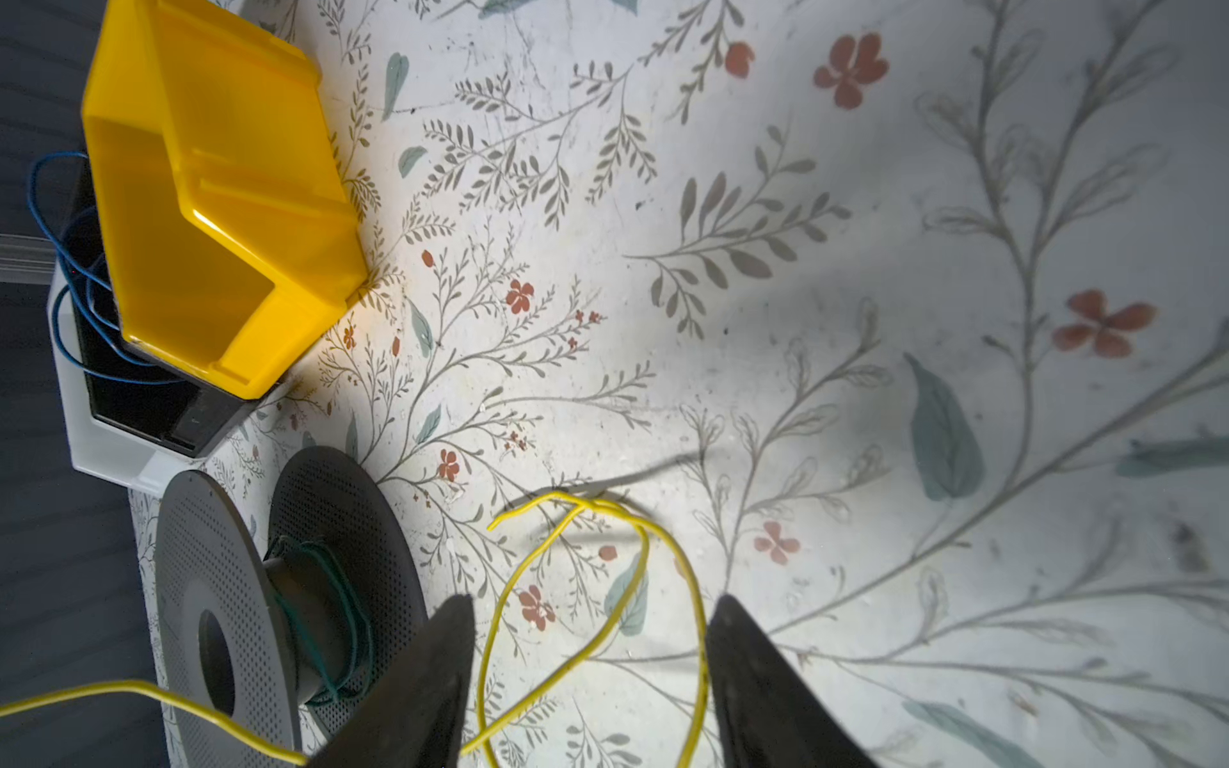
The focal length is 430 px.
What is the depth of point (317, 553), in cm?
26.3
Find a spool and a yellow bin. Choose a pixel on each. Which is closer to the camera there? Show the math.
Spool: at (240, 665), depth ≈ 20.5 cm
Yellow bin: at (228, 219), depth ≈ 18.2 cm
Depths: 18.2 < 20.5
Answer: yellow bin
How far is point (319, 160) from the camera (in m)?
0.24
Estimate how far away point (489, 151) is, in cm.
18.6
